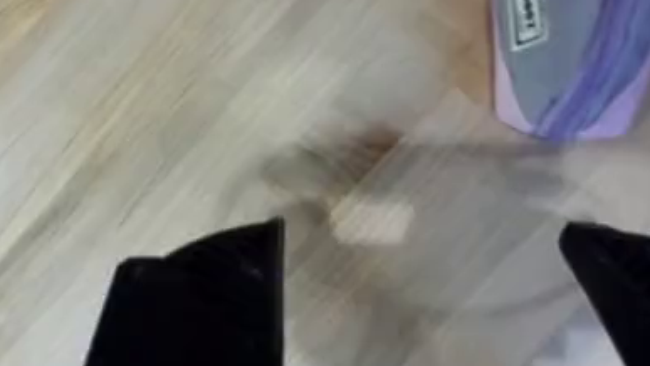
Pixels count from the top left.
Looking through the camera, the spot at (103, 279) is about 15in away.
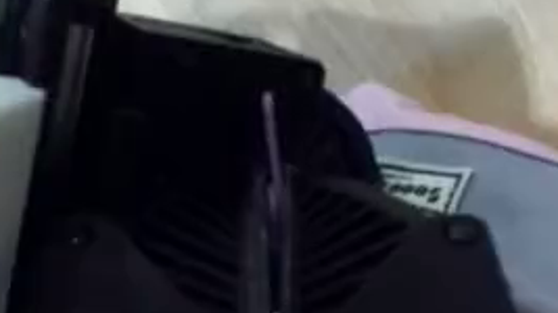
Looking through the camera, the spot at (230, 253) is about 7in away.
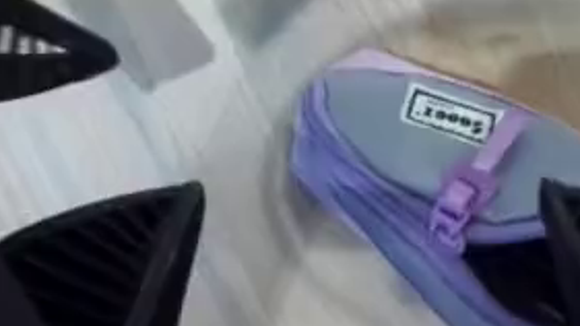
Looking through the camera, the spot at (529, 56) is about 13in away.
